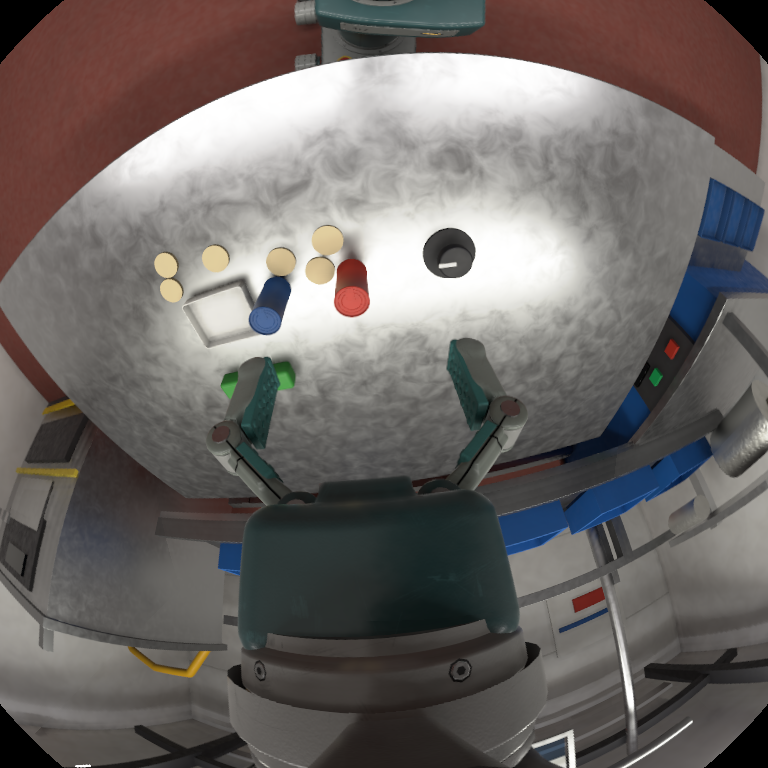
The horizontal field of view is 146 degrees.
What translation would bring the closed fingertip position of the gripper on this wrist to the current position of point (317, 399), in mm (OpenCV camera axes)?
(-179, 54, 721)

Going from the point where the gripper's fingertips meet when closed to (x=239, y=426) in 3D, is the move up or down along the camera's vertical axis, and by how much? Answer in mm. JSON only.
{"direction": "down", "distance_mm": 24}

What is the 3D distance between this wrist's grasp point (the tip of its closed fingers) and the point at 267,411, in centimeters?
4.2

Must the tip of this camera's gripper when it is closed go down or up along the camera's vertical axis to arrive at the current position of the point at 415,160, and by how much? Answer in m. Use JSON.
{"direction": "up", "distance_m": 0.375}

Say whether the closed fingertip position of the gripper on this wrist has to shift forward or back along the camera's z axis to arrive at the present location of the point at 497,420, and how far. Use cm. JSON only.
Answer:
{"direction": "back", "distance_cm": 3.3}

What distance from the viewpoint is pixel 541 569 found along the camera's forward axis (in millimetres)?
3087

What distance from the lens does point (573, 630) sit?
2.364m

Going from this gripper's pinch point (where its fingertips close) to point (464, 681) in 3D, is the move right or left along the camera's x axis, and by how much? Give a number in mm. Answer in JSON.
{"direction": "right", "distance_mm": 21}

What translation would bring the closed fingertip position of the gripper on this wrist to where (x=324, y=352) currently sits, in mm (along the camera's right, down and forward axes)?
(-135, -67, 599)

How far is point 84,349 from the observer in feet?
1.926

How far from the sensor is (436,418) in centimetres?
96.0

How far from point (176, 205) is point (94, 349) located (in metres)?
0.554

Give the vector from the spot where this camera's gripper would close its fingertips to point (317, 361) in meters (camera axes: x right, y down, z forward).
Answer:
(-0.157, -0.046, 0.618)

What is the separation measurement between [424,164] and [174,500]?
289.5cm

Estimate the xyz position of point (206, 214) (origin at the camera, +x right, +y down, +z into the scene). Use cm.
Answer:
(-33.4, -31.9, 43.6)

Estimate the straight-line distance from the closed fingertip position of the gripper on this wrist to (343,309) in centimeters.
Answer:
40.7

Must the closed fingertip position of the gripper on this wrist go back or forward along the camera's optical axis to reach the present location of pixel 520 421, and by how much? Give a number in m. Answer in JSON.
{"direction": "back", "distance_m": 0.034}

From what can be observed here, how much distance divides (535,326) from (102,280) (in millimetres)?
1104

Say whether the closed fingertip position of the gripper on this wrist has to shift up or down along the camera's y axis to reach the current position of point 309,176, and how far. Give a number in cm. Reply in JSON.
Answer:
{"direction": "up", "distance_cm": 34.8}

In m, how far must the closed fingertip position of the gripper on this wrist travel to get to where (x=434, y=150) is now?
0.495
